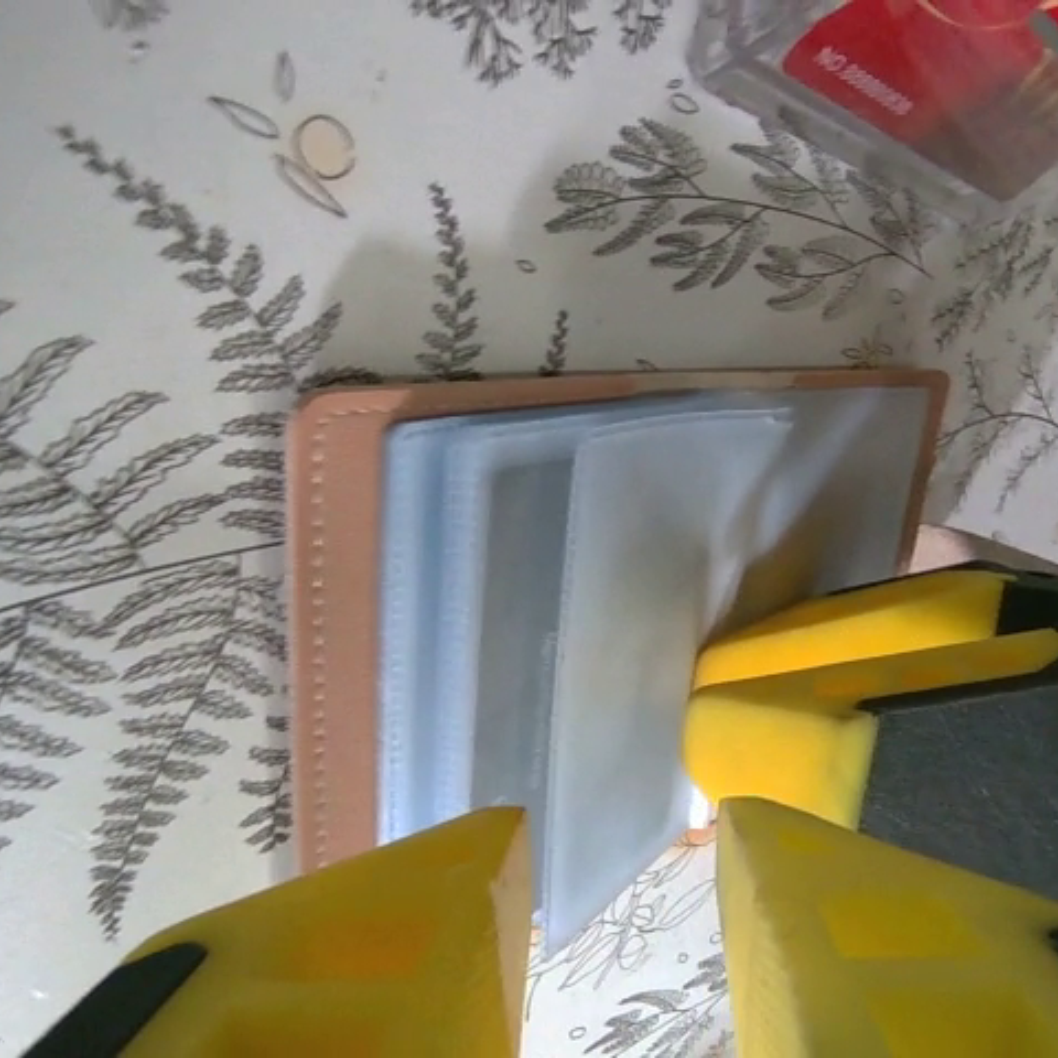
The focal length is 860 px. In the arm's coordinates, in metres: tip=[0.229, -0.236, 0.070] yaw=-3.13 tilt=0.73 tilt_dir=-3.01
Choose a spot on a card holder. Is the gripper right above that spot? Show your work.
Card holder: pixel (338, 640)
Where the gripper would land: (405, 676)
Gap right in the image ≈ -0.008 m
Gap up in the image ≈ 0.008 m
Image right, in the arm's axes = (cos(yaw), sin(yaw)) = (cos(-3.13), sin(-3.13)) = (-1.000, -0.012)
Image up, in the arm's axes = (-sin(yaw), cos(yaw)) = (0.012, -1.000)
Move = gap right × image right + gap up × image up = -0.008 × (-1.000, -0.012) + 0.008 × (0.012, -1.000) = (0.008, -0.008) m
New position = tip + move = (0.229, -0.236) + (0.008, -0.008) = (0.237, -0.244) m
Distance to move = √(0.008² + (-0.008)²) = 0.011 m
Lined up (within 0.02 m)? 0.011 < 0.02, so yes
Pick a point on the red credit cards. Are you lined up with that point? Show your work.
Red credit cards: pixel (955, 78)
Where the gripper would land: (405, 676)
Gap right in the image ≈ 0.106 m
Gap up in the image ≈ 0.085 m
Image right, in the arm's axes = (cos(yaw), sin(yaw)) = (cos(-3.13), sin(-3.13)) = (-1.000, -0.012)
Image up, in the arm's axes = (-sin(yaw), cos(yaw)) = (0.012, -1.000)
Move = gap right × image right + gap up × image up = 0.106 × (-1.000, -0.012) + 0.085 × (0.012, -1.000) = (-0.105, -0.086) m
New position = tip + move = (0.229, -0.236) + (-0.105, -0.086) = (0.124, -0.322) m
Distance to move = √((-0.105)² + (-0.086)²) = 0.136 m
Lined up (within 0.02 m)? 0.136 ≥ 0.02, so no
